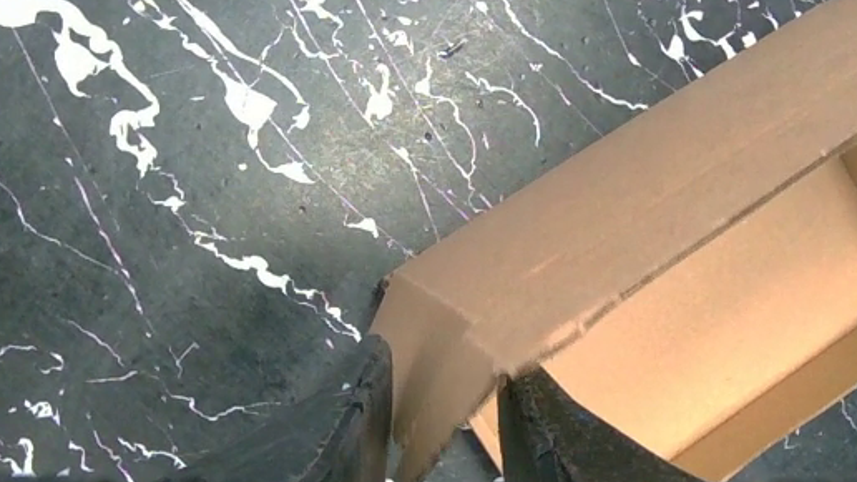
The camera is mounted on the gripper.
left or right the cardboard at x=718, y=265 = right
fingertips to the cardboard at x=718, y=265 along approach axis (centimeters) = 11.2
